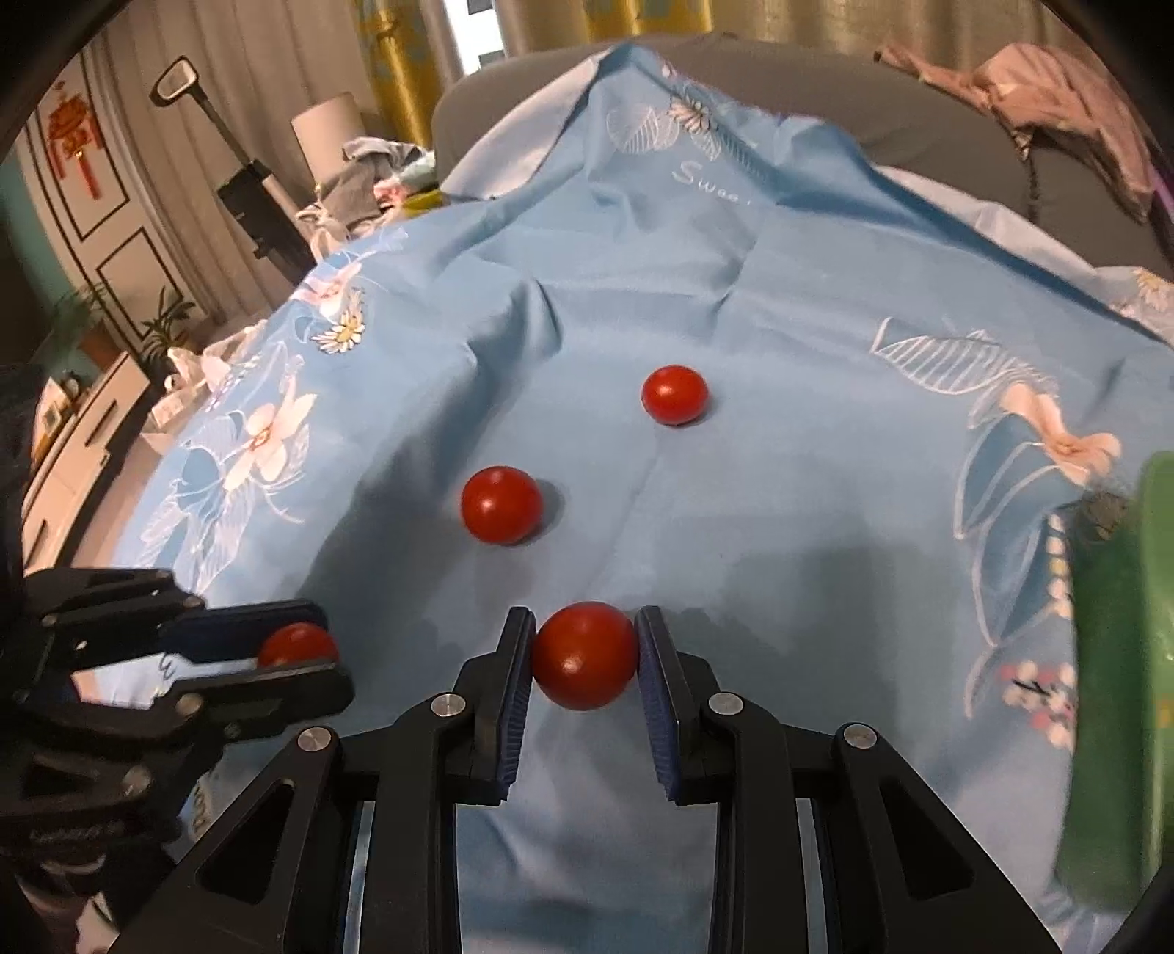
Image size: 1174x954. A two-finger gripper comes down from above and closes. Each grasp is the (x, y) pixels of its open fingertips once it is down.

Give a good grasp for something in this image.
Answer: [[619, 392], [733, 420]]

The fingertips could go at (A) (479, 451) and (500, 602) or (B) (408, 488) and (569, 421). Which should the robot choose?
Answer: A

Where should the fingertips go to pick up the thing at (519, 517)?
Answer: [[448, 546], [564, 481]]

